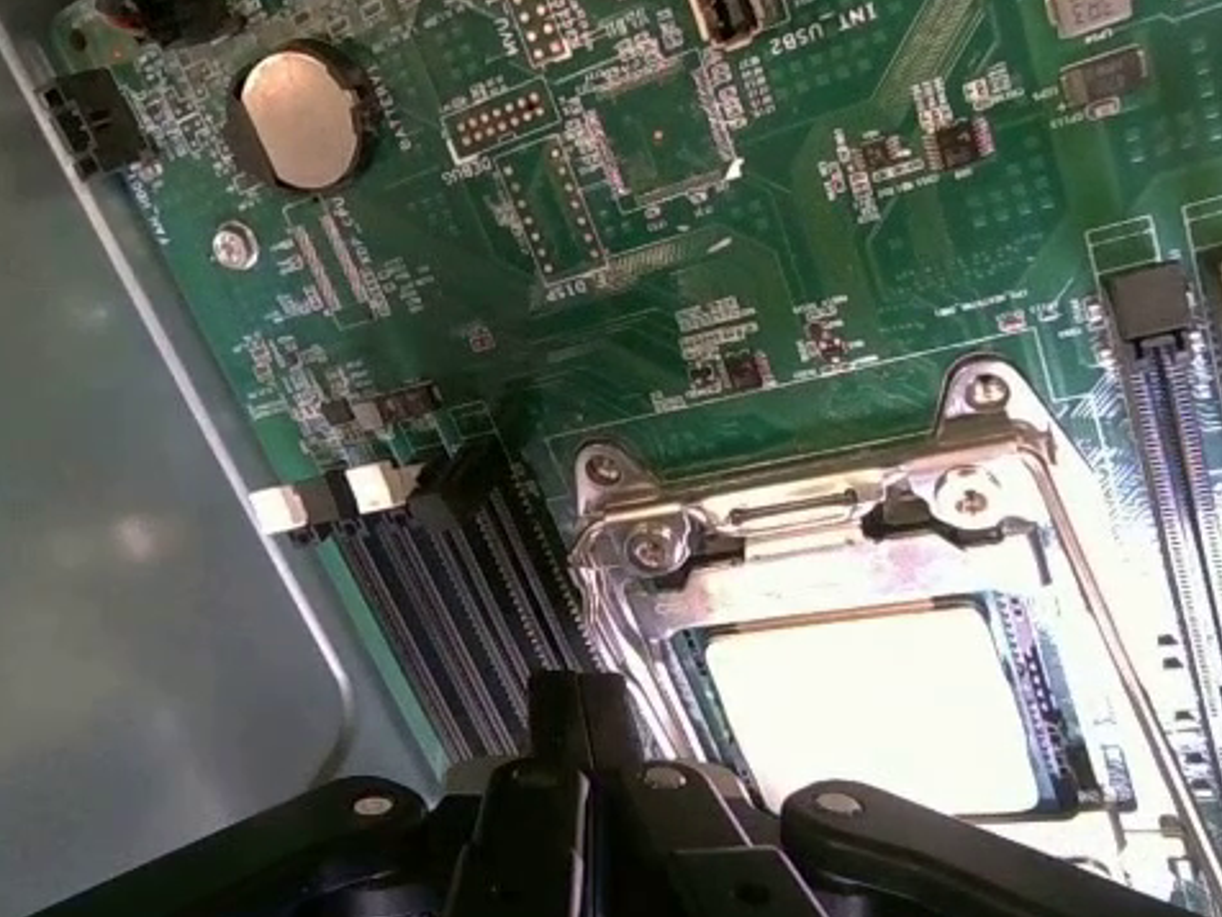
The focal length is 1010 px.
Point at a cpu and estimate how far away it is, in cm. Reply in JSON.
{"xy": [889, 702], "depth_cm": 15.1}
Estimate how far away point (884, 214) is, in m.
0.13
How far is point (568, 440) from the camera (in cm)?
16.2
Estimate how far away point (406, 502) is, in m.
0.15
